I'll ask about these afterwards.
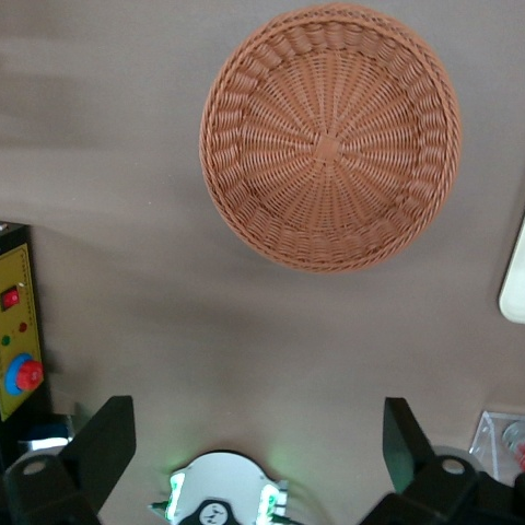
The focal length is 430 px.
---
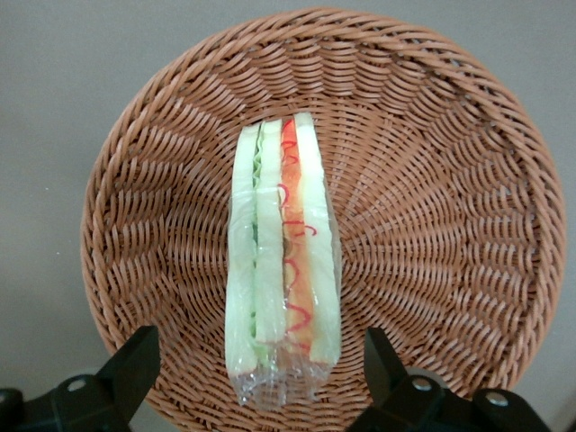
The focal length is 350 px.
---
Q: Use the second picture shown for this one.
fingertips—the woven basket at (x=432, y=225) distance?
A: 14.7cm
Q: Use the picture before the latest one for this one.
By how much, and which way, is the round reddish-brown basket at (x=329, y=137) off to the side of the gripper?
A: Right: 5.8cm
